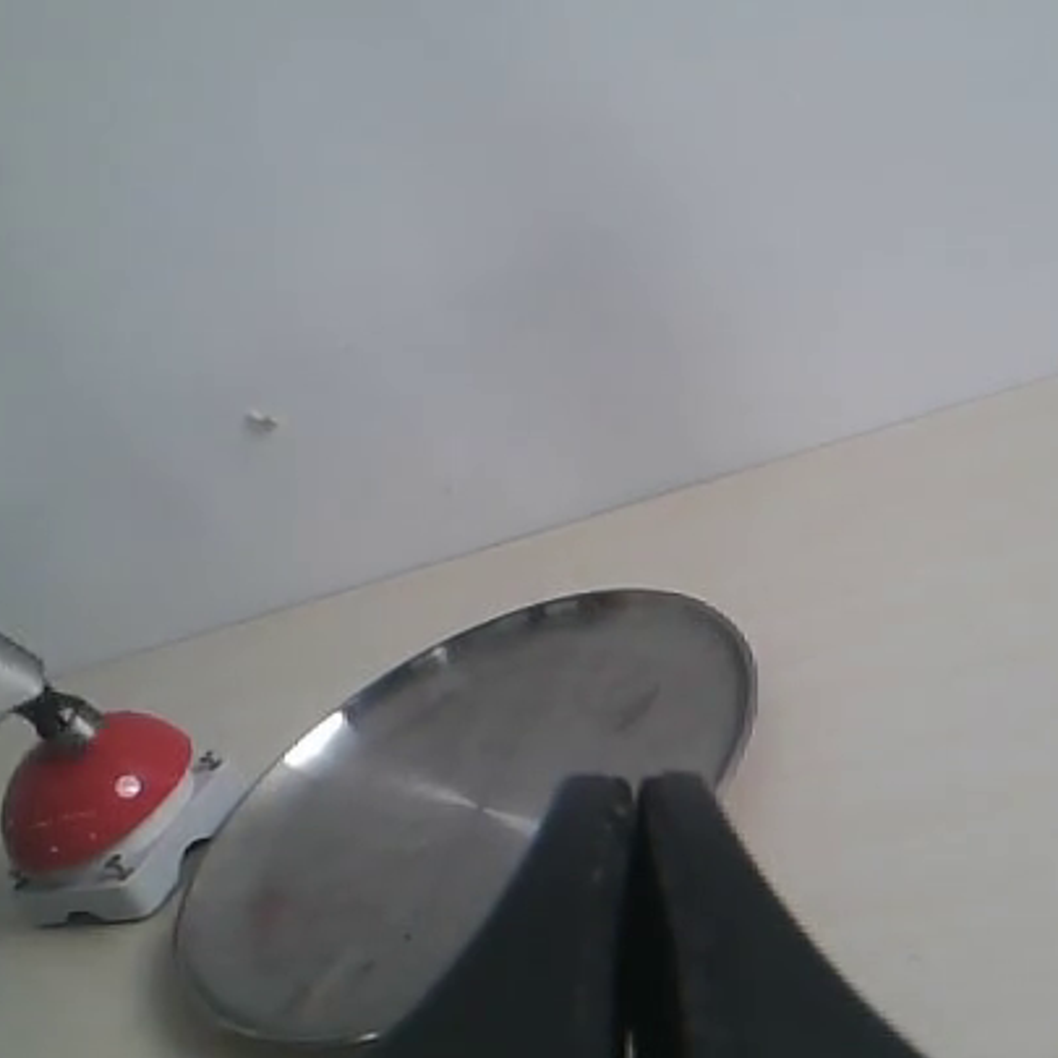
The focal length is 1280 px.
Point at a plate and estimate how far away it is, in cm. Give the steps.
Pixel: (481, 798)
Edges: (197, 991), (711, 608)
Size in the image = sqrt((711 - 197)**2 + (991 - 608)**2) = 641 px
Physical size ~ 25.4 cm
Distance = focal length * physical size / size in the image = 1280 * 25.4 / 641 = 50.7 cm
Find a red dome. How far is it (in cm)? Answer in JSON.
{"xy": [95, 790], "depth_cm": 58.4}
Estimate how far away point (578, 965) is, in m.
0.08
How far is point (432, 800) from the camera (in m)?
0.56
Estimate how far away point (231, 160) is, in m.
0.68
